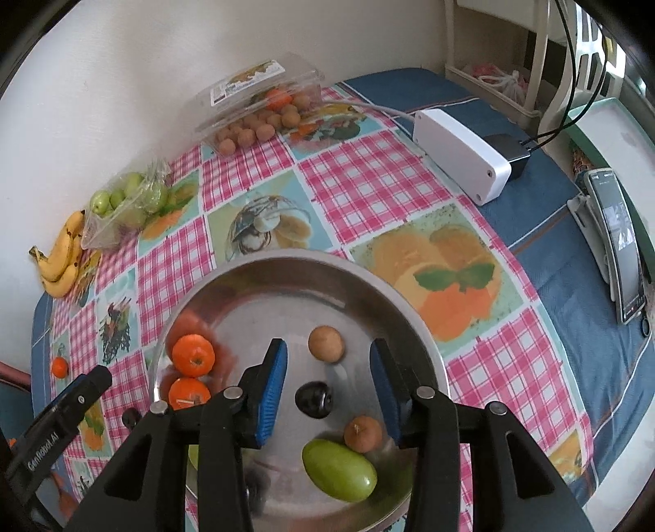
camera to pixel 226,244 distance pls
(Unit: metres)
0.247 m
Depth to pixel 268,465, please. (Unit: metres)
0.159 m
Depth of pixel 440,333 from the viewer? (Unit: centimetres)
17.4 cm
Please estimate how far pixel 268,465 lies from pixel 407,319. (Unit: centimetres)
15.9 cm
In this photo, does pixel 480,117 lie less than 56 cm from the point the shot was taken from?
yes
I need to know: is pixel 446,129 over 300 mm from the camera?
no
